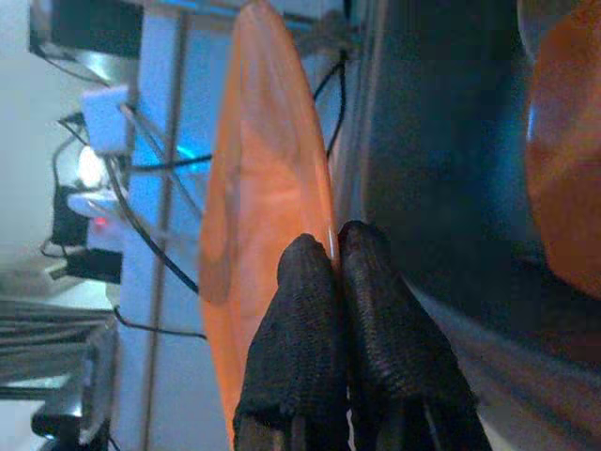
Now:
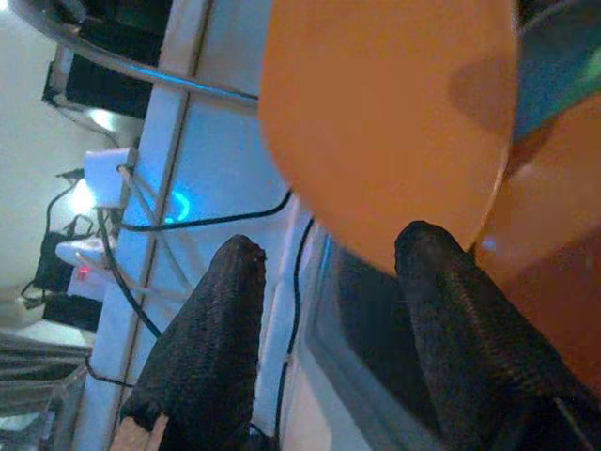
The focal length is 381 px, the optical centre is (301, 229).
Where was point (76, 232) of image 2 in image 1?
[86, 185]
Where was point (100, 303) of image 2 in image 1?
[121, 253]
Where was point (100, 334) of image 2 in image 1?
[125, 284]
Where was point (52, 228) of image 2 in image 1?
[61, 182]
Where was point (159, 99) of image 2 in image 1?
[153, 24]
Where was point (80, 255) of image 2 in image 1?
[93, 205]
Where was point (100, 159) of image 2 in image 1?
[99, 99]
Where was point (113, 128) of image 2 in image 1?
[106, 74]
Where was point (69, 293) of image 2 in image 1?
[88, 246]
